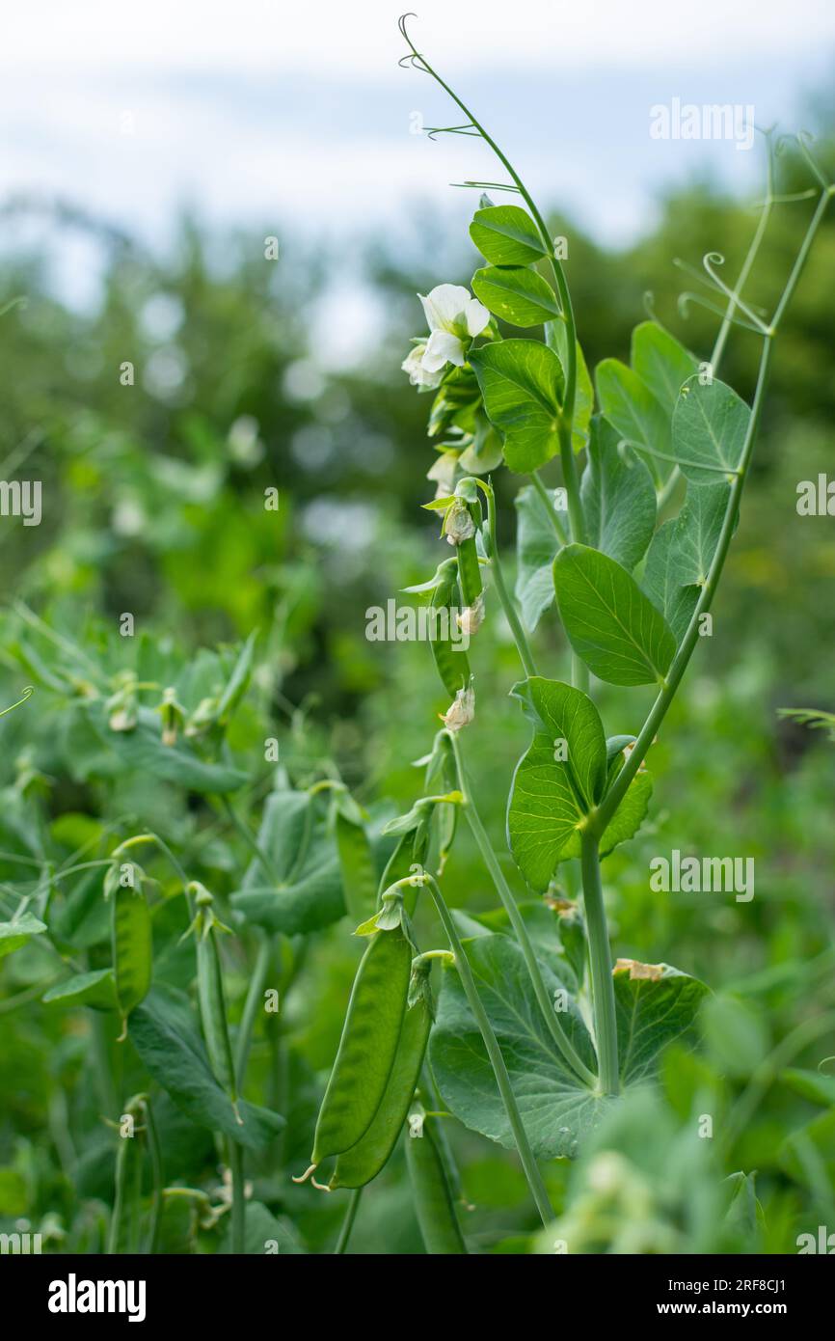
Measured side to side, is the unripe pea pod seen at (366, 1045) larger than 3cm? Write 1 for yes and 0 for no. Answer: 0
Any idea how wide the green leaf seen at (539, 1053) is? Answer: 6.3cm
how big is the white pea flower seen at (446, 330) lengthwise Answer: I'd put the white pea flower seen at (446, 330) at 2.8cm.
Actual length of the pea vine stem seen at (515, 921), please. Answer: That's around 10.4cm.
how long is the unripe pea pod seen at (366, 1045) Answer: close to 7.3cm
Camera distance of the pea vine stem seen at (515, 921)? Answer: Roughly 47.1cm from the viewpoint.
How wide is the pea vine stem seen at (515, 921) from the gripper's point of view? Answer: I'd say 0.3cm.
